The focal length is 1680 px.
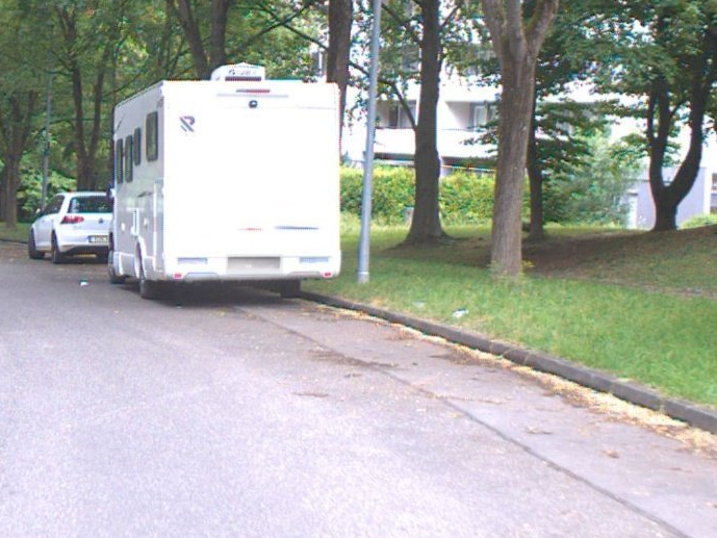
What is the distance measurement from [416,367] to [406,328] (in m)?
3.84

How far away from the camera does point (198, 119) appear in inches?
831

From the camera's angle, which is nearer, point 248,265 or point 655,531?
point 655,531

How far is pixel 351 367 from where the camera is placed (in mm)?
14538

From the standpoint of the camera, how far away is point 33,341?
16631 millimetres

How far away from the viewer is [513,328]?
1610cm

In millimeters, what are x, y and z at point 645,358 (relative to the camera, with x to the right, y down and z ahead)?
(2270, 672, 13605)

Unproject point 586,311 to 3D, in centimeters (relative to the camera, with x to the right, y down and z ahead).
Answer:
(232, 41, 1750)

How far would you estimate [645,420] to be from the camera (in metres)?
11.4

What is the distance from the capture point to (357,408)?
1186 cm

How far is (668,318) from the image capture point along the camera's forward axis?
17355 mm

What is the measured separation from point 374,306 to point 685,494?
11628 millimetres

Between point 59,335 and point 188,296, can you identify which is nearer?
point 59,335

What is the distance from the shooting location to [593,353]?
1406 centimetres

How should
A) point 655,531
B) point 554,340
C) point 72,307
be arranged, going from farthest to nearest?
point 72,307, point 554,340, point 655,531

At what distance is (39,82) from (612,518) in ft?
147

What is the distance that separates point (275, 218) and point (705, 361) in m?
9.28

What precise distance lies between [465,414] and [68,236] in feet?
78.8

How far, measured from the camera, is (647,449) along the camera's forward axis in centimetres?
1024

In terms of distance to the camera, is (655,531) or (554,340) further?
(554,340)

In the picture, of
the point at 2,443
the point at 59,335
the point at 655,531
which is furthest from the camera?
the point at 59,335

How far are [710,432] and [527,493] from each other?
261 centimetres

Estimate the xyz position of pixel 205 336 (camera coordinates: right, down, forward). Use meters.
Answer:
(-1.58, 0.67, 17.31)
